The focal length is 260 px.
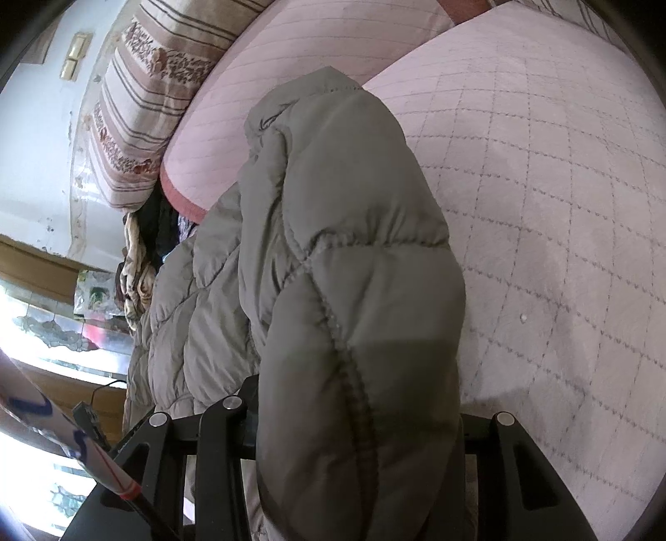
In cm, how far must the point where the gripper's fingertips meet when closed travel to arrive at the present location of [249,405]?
5.8

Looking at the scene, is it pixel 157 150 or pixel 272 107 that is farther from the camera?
pixel 157 150

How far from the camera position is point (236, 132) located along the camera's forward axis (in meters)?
0.366

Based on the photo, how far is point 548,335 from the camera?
0.092 meters

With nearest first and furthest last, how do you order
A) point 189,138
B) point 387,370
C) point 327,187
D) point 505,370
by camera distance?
1. point 387,370
2. point 327,187
3. point 505,370
4. point 189,138

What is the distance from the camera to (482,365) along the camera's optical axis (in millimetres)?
116

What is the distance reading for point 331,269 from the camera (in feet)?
0.241

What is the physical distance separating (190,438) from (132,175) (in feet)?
2.243

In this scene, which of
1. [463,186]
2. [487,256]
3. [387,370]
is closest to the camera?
[387,370]

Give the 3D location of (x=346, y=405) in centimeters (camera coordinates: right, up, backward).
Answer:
(0.4, -2.9, -5.8)

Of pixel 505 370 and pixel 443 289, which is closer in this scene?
pixel 443 289

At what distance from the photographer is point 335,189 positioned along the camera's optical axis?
3.14 inches

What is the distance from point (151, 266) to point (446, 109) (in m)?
0.976

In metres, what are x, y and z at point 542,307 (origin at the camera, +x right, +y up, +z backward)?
(0.109, -0.010, -0.097)

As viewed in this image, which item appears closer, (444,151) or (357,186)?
(357,186)

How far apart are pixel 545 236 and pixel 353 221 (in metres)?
0.114

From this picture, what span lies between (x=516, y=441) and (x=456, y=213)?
0.138 metres

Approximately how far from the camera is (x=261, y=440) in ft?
0.204

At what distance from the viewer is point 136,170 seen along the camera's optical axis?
45.2 centimetres

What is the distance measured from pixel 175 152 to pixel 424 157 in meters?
0.508

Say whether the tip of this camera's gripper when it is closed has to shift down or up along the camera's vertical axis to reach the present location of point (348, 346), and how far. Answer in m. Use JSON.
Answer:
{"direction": "up", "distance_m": 0.022}

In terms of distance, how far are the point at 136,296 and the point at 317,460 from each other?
1.009 meters

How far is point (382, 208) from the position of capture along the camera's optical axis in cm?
7.5

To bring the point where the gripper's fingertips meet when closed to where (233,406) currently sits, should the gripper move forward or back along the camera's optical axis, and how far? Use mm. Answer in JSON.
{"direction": "back", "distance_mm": 54}

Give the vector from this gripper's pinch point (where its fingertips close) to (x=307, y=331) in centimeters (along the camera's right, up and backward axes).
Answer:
(-0.7, 2.4, 6.0)

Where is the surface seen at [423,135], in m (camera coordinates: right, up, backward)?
(0.082, 0.132, -0.184)

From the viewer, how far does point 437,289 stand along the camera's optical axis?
0.065 meters
